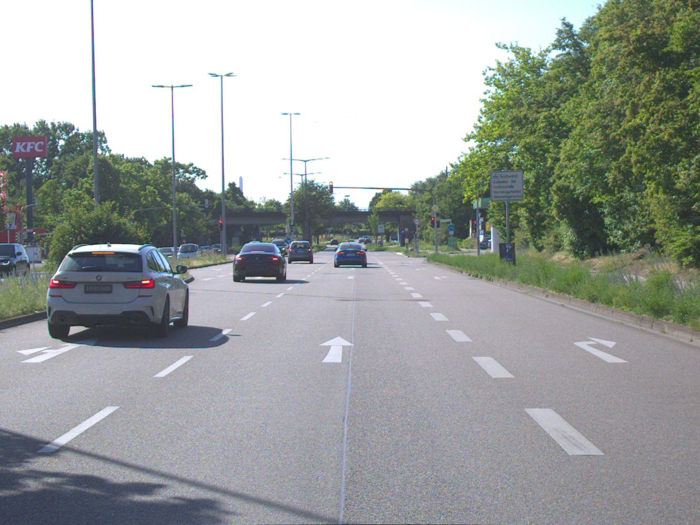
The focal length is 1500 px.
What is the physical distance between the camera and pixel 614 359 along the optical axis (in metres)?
19.3

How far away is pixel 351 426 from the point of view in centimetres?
1242

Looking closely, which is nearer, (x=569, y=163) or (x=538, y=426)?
(x=538, y=426)

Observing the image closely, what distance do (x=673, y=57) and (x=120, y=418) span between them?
30.3 metres

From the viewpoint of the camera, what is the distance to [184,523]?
8141mm

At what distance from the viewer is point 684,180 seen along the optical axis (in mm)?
45346

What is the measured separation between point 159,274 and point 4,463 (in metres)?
11.8

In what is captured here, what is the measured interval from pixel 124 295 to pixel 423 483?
12.9 meters

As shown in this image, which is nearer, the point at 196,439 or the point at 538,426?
the point at 196,439

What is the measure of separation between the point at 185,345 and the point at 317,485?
497 inches

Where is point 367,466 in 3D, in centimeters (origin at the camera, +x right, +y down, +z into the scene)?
(12, 137, 1018)

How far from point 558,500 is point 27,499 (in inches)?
125

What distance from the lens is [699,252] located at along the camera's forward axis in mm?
43639

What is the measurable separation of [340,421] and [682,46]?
2817 centimetres

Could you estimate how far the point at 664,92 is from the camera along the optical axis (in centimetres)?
4690

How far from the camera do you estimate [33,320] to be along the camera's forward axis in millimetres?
26912

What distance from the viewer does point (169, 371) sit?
17735mm

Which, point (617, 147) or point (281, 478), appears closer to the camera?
point (281, 478)

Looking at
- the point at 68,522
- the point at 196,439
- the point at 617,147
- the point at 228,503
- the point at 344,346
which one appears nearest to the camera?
the point at 68,522

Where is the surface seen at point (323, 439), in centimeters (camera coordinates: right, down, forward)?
(-21, 137, 1167)

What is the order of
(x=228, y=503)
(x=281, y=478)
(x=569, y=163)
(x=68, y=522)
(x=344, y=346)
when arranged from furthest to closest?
1. (x=569, y=163)
2. (x=344, y=346)
3. (x=281, y=478)
4. (x=228, y=503)
5. (x=68, y=522)

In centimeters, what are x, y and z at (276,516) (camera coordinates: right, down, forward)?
(-42, 143, 853)

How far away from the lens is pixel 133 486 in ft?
31.3
